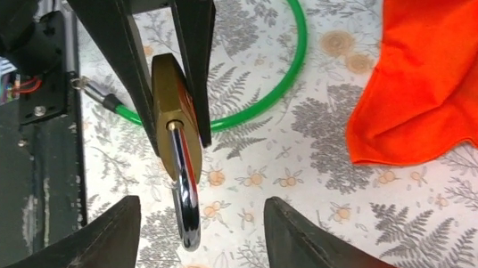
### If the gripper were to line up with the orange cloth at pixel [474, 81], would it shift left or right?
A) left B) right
B

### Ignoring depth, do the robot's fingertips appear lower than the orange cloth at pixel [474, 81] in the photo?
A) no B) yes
B

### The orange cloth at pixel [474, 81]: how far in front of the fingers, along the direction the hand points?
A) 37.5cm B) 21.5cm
B

